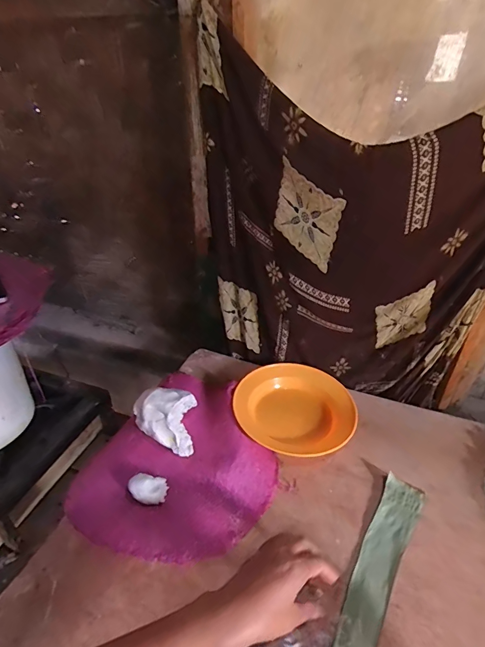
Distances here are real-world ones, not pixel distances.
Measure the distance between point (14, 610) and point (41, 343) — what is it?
82.2 cm

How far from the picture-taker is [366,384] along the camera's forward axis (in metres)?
0.792

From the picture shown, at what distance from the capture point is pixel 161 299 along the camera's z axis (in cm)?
108.2

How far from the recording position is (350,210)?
63.0cm

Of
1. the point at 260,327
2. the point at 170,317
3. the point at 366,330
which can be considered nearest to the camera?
the point at 366,330

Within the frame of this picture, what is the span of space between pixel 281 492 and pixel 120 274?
2.468 ft

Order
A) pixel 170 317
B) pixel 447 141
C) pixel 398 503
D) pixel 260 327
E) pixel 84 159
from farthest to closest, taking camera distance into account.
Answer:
pixel 170 317 > pixel 84 159 > pixel 260 327 > pixel 398 503 > pixel 447 141

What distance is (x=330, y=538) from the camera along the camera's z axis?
55.4 centimetres

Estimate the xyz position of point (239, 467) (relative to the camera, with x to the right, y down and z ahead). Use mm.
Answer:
(-5, 231, 624)

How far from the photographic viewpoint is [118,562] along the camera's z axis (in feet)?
1.711

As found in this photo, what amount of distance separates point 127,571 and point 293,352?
485 millimetres

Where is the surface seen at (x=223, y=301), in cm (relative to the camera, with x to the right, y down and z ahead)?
(-4.0, -4.6, 80.5)

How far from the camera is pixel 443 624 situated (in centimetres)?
47.4

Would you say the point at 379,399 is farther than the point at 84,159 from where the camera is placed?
No

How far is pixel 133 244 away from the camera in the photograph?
3.343ft

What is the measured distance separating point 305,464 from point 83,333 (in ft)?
2.561

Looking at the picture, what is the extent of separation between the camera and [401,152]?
56.3 cm

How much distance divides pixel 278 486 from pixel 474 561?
28.1cm

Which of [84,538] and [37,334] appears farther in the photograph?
[37,334]

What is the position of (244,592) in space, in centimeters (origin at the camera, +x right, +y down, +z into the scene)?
(0.2, 27.2, 39.4)

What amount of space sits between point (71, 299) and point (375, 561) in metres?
1.066

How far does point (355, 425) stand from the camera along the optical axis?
70.0 centimetres

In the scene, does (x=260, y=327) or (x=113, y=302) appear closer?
(x=260, y=327)
